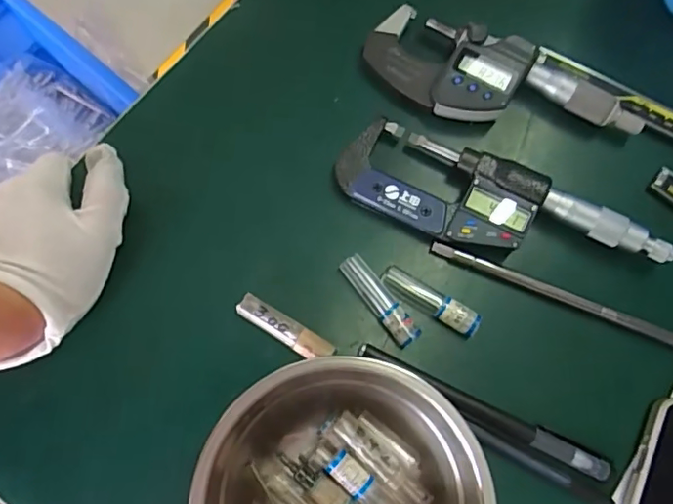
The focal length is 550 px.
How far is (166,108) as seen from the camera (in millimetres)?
330

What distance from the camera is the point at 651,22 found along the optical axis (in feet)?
1.22

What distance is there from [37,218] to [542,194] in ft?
0.88

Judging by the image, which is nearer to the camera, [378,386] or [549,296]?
[378,386]

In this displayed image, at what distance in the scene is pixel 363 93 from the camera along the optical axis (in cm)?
33.7

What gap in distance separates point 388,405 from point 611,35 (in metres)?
0.30

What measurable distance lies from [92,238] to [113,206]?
0.068ft

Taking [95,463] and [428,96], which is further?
[428,96]

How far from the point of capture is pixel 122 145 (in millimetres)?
319

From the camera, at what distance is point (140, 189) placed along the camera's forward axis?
31.5 centimetres

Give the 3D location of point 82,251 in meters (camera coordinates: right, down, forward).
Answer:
(-0.131, 0.000, 0.284)

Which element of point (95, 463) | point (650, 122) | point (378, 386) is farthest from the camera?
point (650, 122)

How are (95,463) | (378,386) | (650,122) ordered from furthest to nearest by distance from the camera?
(650,122) > (95,463) > (378,386)

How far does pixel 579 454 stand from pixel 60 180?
0.31 m

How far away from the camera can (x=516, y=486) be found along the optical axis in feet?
0.95

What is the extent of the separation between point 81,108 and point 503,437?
0.60 m

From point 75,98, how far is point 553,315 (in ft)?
1.96

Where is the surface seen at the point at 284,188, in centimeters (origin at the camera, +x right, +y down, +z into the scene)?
(-3.0, -3.8, 32.5)

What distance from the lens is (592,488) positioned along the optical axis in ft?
0.93

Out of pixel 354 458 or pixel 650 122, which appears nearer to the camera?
pixel 354 458

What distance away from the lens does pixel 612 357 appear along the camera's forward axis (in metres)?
0.30

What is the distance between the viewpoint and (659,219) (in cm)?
32.1

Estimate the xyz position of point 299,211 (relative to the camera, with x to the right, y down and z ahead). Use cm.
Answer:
(-2.2, -2.4, 32.2)
